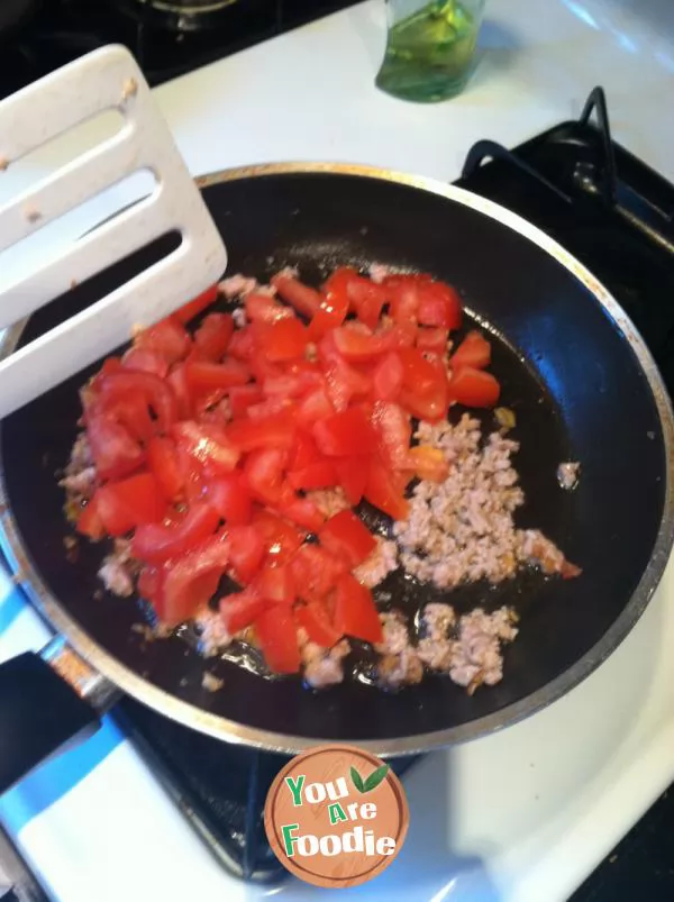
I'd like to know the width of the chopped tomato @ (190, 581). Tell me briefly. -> The span of the chopped tomato @ (190, 581) from edge to edge is 2.2 cm.
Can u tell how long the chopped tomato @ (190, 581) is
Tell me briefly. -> In the real world, the longest dimension of the chopped tomato @ (190, 581) is about 4.0 cm.
